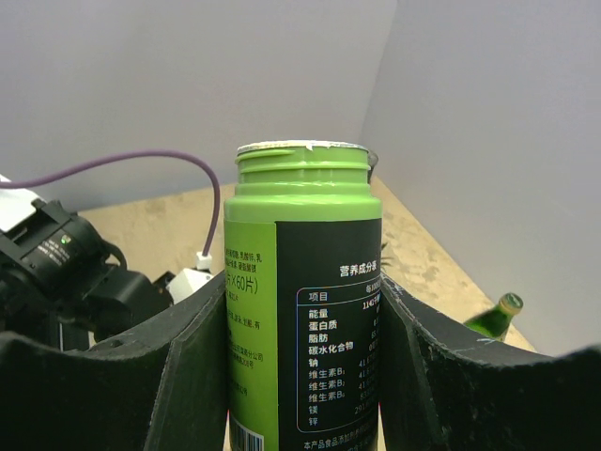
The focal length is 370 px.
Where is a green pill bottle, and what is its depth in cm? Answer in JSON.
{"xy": [303, 213], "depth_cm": 9.2}
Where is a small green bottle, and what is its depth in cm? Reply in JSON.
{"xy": [491, 323], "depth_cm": 52.7}
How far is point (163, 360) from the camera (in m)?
0.065
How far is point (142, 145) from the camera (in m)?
0.753
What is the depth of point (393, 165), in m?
0.918
